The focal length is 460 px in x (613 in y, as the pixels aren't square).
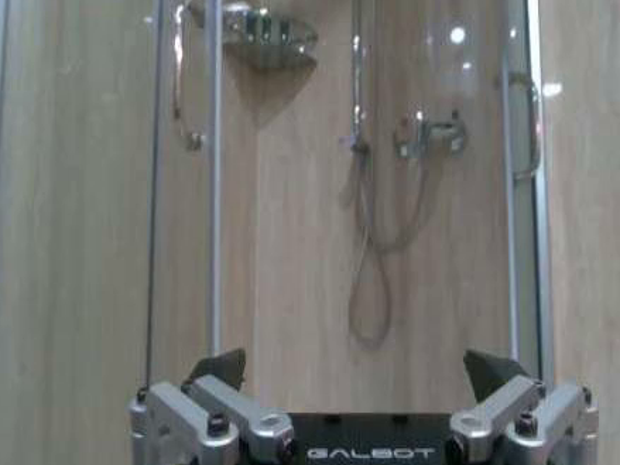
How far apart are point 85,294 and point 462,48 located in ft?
3.442

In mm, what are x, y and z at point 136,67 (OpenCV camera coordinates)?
(-248, -178, 659)

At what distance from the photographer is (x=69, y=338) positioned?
671mm

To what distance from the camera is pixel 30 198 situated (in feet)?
2.427

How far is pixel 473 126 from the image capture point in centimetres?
123.1

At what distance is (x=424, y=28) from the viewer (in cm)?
131.4

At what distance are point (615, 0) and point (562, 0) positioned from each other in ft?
0.395

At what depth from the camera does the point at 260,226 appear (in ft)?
5.016

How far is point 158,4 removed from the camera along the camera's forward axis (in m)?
0.648

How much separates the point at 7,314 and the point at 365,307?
2.884 feet

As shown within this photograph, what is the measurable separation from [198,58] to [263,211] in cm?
91.0

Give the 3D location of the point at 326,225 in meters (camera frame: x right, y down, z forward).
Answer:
(0.052, -0.019, 1.423)

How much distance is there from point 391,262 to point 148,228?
834mm

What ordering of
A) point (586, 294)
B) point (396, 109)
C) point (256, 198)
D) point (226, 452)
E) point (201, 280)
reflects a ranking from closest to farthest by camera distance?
point (226, 452)
point (201, 280)
point (586, 294)
point (396, 109)
point (256, 198)

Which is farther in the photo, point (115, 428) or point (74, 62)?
point (74, 62)

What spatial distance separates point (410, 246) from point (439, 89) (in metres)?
0.346

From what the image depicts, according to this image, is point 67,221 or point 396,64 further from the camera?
point 396,64

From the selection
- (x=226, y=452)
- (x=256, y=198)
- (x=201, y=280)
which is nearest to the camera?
(x=226, y=452)

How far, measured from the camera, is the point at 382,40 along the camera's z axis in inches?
54.31

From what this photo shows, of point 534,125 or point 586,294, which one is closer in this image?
point 534,125

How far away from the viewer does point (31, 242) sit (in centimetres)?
72.8

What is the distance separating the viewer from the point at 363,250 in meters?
1.360

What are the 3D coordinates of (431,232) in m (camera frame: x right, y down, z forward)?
(0.340, -0.002, 1.274)
